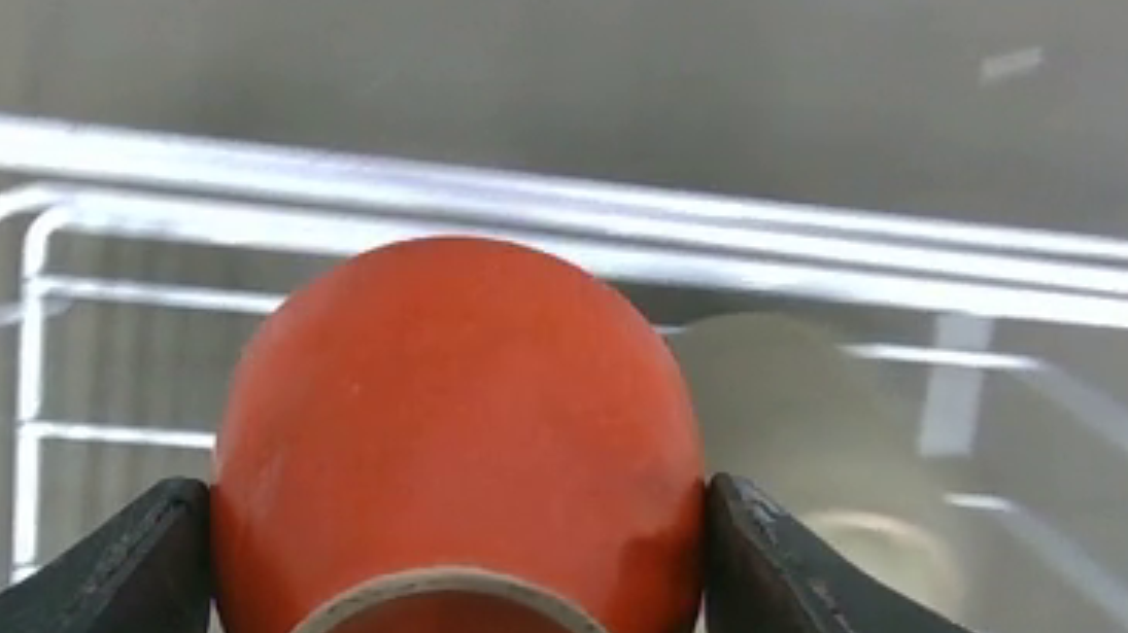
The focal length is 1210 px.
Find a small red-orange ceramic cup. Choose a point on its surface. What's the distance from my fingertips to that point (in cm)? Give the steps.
Where the fingertips would meet: pixel (456, 510), depth: about 14.9 cm
Small red-orange ceramic cup: pixel (455, 461), depth: about 12.2 cm
Ahead = object depth - fingertip depth = 12.2 - 14.9 = -2.7 cm
Right of the fingertips: about 0.0 cm
Down from the fingertips: about -0.8 cm
Straight-line distance = sqrt(ahead^2 + right^2 + down^2) = sqrt((-2.7)^2 + 0.0^2 + (-0.8)^2) = 2.8 cm
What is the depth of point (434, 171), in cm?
26.3
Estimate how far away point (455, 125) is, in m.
0.263
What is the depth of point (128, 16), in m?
0.252
